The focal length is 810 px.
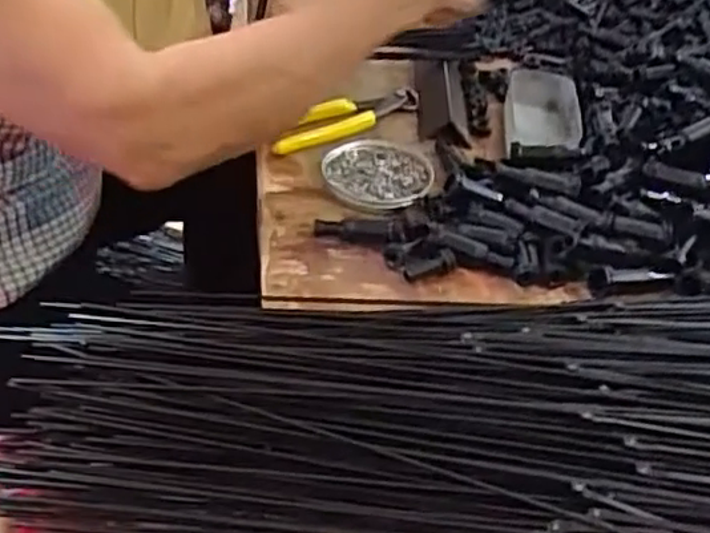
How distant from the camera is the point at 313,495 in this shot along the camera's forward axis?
42.1cm

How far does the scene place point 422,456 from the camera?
431 millimetres

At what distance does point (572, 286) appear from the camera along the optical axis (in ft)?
1.967

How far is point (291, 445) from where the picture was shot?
0.430 metres

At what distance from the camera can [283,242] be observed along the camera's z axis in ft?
2.016

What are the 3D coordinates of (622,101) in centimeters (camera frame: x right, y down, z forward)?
(23.7, -14.3, 72.9)

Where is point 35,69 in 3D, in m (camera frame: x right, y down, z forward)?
(-0.205, -0.124, 0.528)

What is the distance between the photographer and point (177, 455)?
425 millimetres

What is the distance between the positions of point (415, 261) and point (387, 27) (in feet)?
0.557

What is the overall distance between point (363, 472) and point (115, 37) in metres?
0.331

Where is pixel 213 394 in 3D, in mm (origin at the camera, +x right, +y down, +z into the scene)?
(-78, 72, 440)

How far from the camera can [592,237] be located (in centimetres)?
60.1

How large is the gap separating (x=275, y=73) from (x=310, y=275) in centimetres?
14.1

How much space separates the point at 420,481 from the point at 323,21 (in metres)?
0.333

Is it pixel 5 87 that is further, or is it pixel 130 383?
pixel 5 87

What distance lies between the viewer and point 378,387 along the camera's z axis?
45.6 cm

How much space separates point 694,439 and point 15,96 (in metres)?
0.470

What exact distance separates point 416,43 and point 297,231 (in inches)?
11.27

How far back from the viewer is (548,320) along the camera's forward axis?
51.1cm
